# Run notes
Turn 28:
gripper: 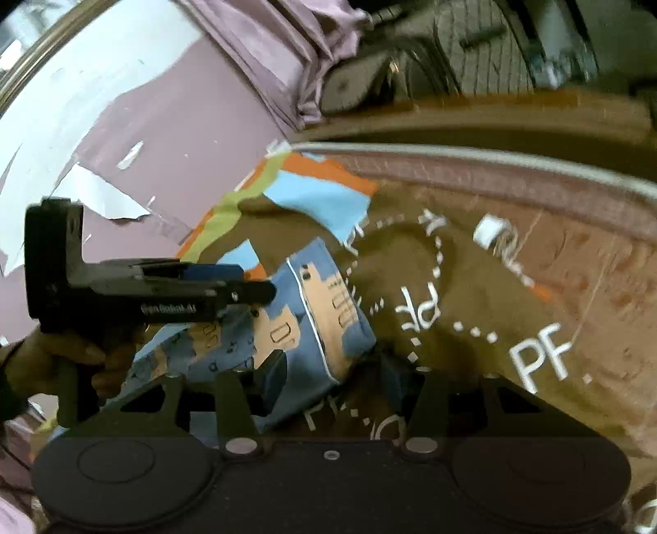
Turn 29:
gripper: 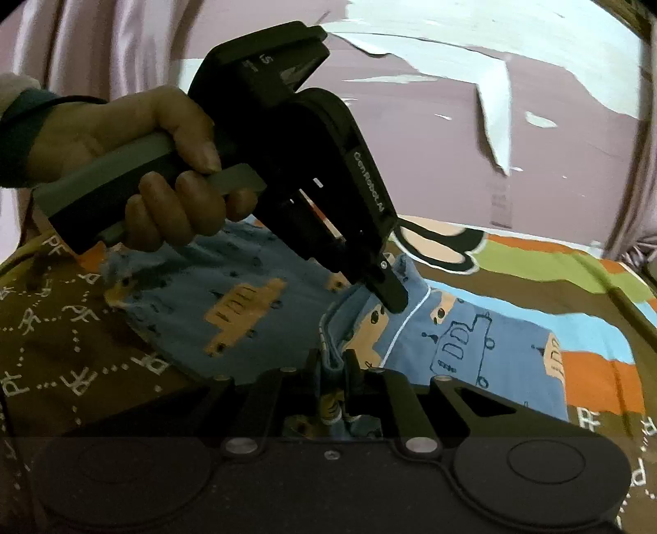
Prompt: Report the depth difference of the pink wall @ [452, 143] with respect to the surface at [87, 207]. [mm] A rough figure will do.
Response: 327

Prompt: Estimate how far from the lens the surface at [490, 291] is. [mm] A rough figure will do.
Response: 309

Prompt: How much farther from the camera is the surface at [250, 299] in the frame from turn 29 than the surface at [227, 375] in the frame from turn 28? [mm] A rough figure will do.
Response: 167

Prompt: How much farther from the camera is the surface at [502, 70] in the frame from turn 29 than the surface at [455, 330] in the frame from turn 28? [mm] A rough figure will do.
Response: 214

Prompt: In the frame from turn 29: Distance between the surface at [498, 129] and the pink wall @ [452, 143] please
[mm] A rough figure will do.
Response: 85

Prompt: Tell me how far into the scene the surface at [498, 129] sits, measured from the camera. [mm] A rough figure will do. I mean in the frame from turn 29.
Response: 394

